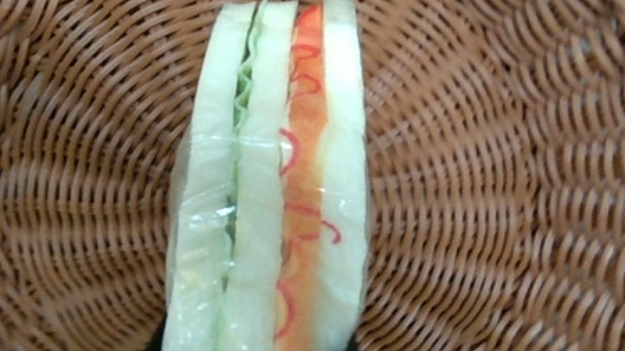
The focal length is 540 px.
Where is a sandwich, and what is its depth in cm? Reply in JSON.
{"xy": [270, 279], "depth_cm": 12.6}
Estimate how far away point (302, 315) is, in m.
0.124
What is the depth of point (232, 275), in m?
0.126
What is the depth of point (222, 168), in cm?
13.5
